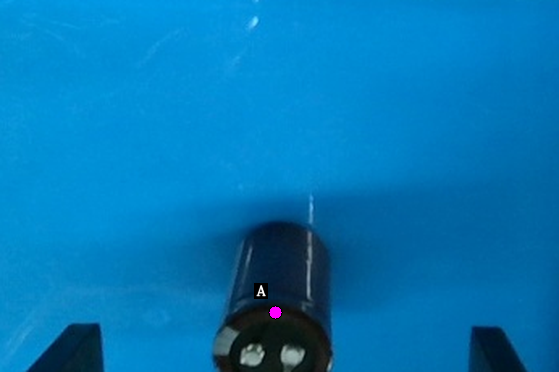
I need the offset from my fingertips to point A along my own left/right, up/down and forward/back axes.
left by 1mm / up by 19mm / back by 15mm
